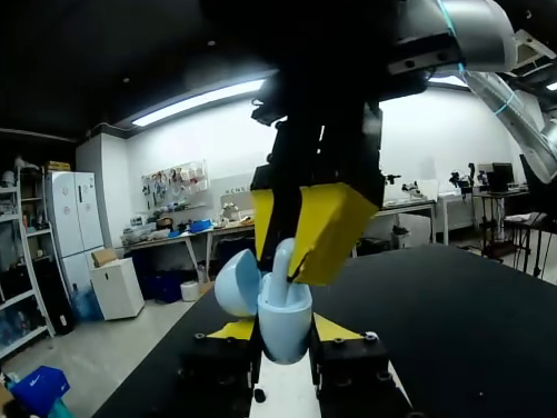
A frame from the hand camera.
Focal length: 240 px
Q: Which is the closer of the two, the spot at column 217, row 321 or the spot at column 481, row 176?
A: The spot at column 217, row 321.
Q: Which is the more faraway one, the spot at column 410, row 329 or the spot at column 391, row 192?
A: The spot at column 391, row 192.
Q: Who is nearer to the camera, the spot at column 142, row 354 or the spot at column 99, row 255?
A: The spot at column 142, row 354.
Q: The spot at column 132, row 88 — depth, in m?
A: Roughly 2.70 m.
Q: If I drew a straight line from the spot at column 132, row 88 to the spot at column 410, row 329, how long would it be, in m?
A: Roughly 3.97 m.
